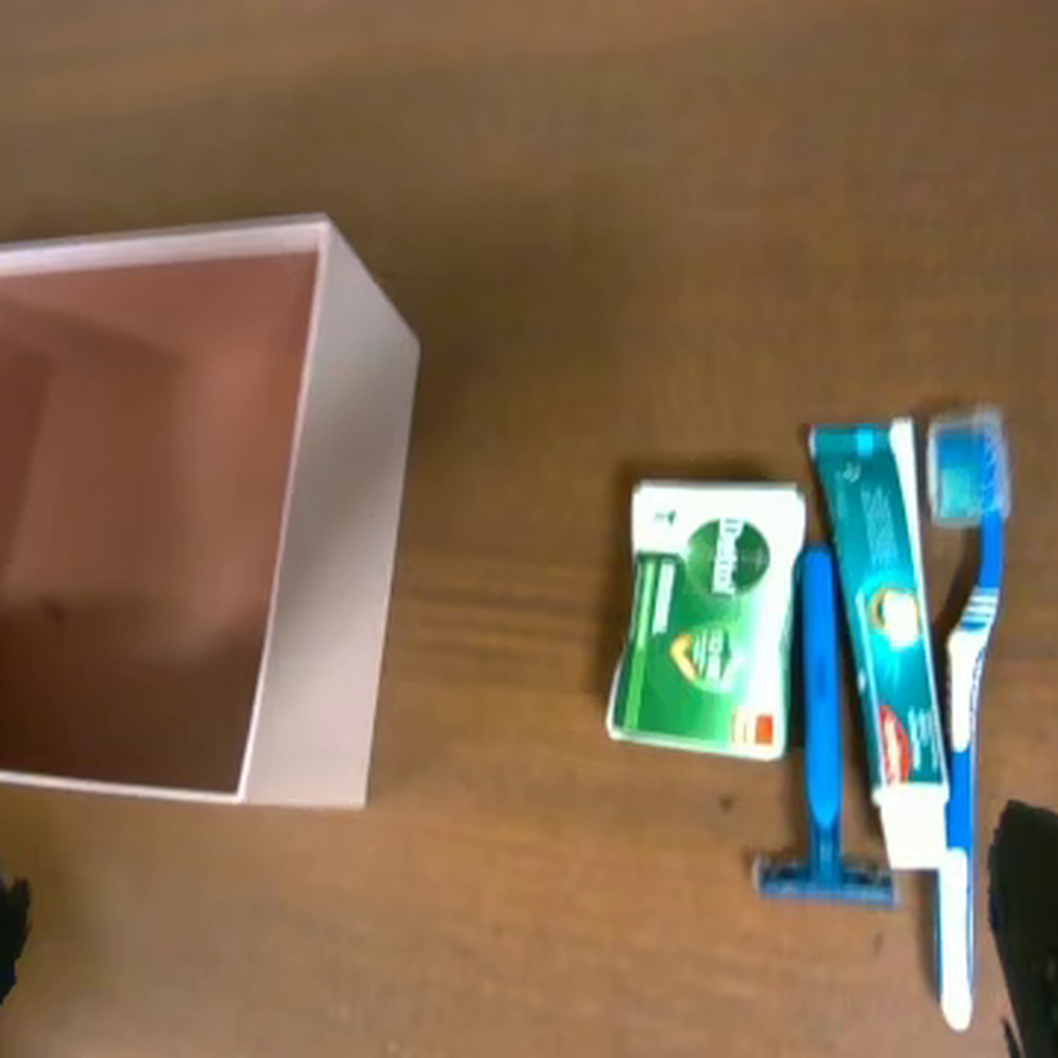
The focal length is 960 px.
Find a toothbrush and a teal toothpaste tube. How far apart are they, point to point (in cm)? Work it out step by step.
Toothbrush: pixel (968, 456), depth ≈ 31.2 cm
Teal toothpaste tube: pixel (862, 454), depth ≈ 32.7 cm
Offset across the image ≈ 2.9 cm
Depth offset = 32.7 - 31.2 = 1.5 cm
Distance = sqrt(offset across the image^2 + depth offset^2) = sqrt(2.9^2 + 1.5^2) = 3.3 cm
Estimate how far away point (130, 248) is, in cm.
35.2
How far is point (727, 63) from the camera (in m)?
0.398
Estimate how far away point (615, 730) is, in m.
0.309
